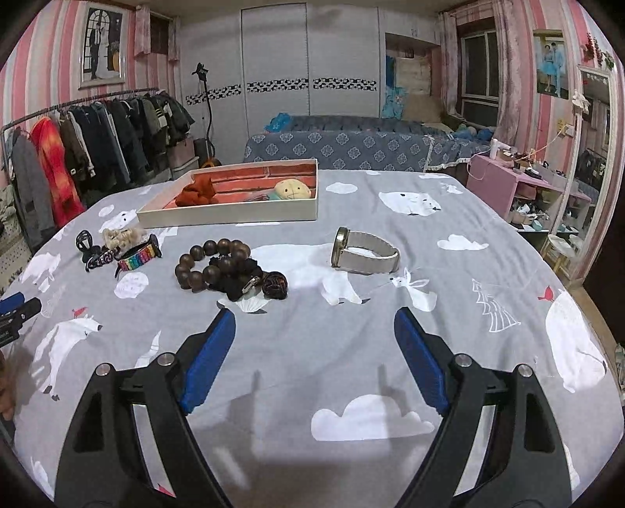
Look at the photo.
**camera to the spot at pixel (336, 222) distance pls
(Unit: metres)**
0.348

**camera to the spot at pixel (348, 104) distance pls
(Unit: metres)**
2.977

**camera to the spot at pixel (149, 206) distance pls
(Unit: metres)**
0.391

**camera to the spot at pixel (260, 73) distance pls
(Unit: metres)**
2.682

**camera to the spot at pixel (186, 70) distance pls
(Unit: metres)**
2.510

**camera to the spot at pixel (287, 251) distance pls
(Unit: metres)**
0.293

